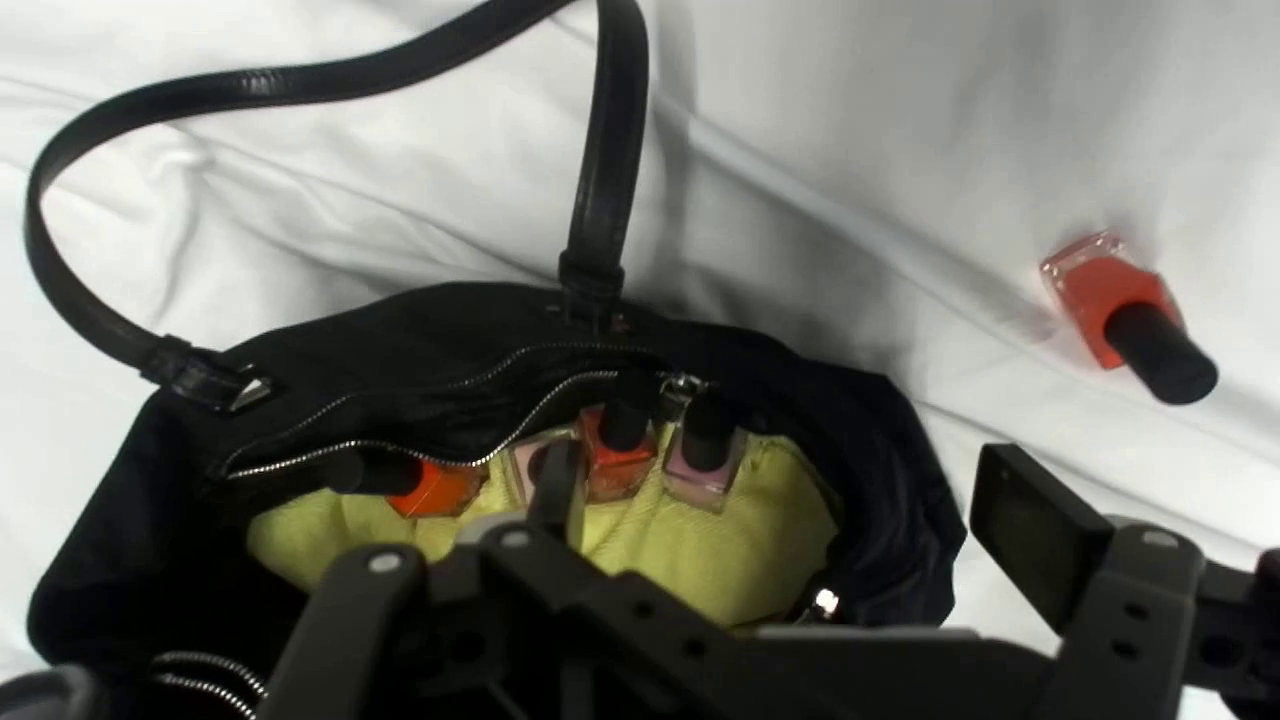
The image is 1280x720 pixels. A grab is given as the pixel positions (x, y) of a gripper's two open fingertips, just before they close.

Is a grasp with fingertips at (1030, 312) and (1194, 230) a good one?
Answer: No

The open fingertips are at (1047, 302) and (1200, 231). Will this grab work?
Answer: No

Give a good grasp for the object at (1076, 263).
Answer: [[1066, 353], [1219, 299]]

